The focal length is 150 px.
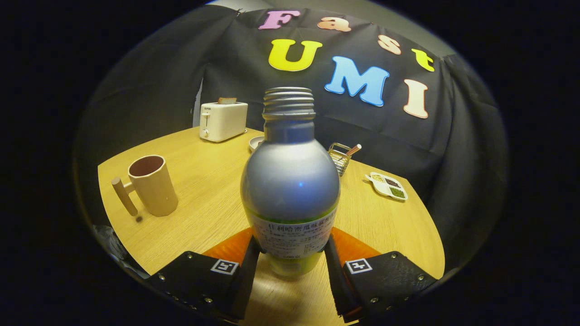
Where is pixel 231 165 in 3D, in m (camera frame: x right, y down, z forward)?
(-0.189, -0.014, 0.421)

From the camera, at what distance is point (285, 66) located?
640 mm

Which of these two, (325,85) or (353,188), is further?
(325,85)

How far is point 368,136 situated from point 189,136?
2.908ft

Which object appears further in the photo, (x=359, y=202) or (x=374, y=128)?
(x=374, y=128)

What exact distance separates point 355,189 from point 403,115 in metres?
0.56

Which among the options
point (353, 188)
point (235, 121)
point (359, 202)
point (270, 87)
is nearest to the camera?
point (359, 202)

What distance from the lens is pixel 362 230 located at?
27.6cm

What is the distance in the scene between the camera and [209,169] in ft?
1.26

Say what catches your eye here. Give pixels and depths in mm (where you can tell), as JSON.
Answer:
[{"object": "grey bottle", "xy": [290, 181], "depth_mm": 72}, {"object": "tan cup", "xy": [152, 183]}, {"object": "wire rack", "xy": [340, 157]}, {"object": "divided dish", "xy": [388, 185], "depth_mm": 430}, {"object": "small bowl", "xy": [256, 142]}, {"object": "white toaster", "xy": [223, 119], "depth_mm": 509}]

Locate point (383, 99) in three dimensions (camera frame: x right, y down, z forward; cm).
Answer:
(45.0, -40.2, 57.1)

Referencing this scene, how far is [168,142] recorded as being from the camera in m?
0.48

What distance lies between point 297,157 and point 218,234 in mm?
237

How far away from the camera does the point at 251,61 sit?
2.158 feet

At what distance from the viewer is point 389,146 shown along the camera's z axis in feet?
2.11

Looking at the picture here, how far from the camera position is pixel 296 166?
0.07m

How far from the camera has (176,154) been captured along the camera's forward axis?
1.376 feet

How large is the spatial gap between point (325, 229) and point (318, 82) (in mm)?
792
